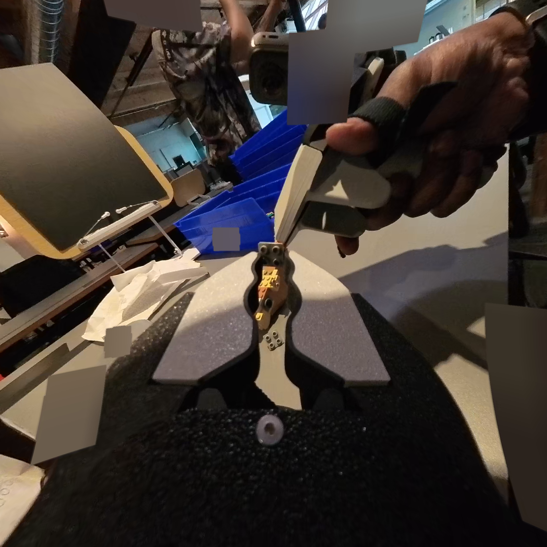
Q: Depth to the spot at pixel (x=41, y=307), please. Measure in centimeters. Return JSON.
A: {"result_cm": 159.5}
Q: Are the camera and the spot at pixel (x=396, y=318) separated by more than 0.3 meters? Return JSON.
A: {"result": false}
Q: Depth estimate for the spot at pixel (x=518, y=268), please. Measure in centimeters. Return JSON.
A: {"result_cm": 21.0}
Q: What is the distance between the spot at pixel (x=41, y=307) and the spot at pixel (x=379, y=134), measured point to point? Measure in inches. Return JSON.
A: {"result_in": 88.5}
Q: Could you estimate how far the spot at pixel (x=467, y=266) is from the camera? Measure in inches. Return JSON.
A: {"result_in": 8.3}
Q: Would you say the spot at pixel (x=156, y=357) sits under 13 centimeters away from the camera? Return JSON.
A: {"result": true}
